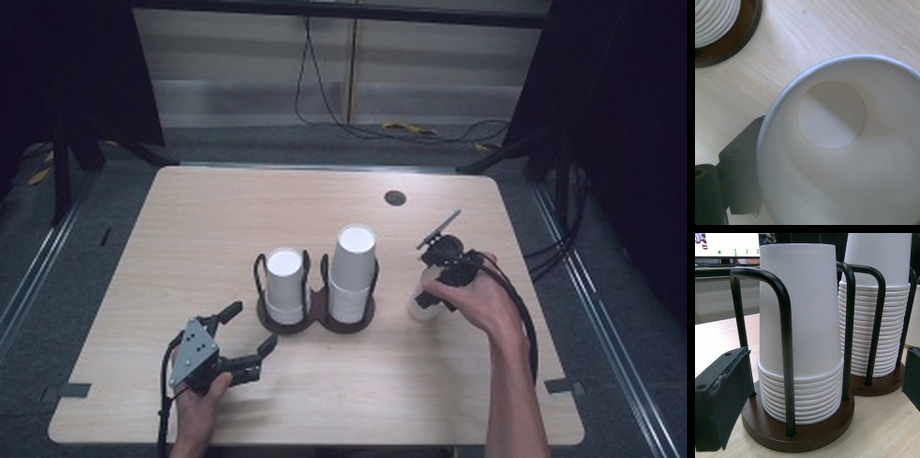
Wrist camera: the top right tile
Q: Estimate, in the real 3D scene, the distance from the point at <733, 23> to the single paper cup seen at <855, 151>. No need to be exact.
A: 13 centimeters.
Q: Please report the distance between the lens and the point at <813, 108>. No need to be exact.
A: 13 centimeters.
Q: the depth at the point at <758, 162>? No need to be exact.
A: 6 centimeters.
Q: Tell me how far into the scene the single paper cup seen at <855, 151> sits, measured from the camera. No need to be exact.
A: 11 centimeters.
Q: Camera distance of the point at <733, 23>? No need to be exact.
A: 16 centimeters.
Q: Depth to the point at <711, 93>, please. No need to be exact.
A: 17 centimeters.
